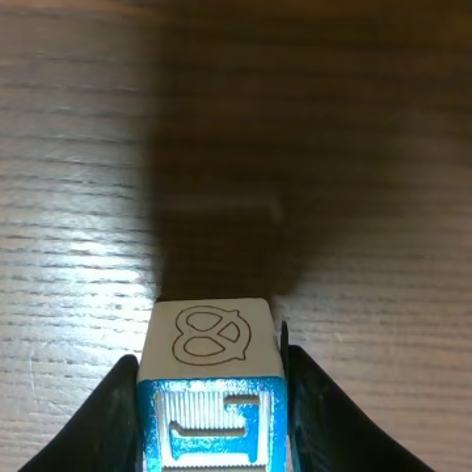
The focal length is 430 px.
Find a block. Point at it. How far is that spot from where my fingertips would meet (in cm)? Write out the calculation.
Where the fingertips would meet: at (200, 390), depth ≈ 9.5 cm
Block: at (213, 386), depth ≈ 8.1 cm
Forward = object depth - fingertip depth = 8.1 - 9.5 = -1.4 cm
Right of the fingertips ≈ 0.2 cm
Down from the fingertips ≈ -0.6 cm
Straight-line distance = √(forward² + right² + down²) = √((-1.4)² + 0.2² + (-0.6)²) = 1.5 cm
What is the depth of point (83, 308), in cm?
11.3
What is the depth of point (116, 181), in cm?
10.0
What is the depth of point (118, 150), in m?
0.097
